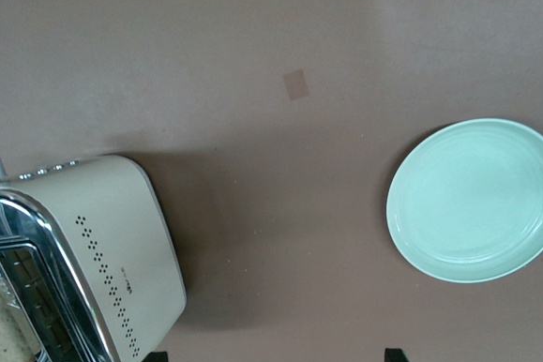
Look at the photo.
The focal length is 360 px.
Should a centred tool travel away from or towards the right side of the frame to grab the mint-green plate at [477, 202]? towards
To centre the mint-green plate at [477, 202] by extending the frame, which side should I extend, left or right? right
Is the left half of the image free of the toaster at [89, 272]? no
